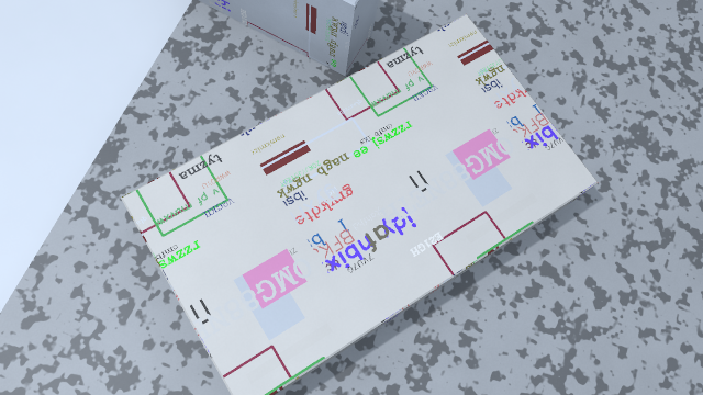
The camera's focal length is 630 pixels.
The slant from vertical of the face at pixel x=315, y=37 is 0°.
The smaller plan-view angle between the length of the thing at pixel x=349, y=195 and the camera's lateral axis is 33°.
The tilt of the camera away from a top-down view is 19°.
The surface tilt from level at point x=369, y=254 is 0°.
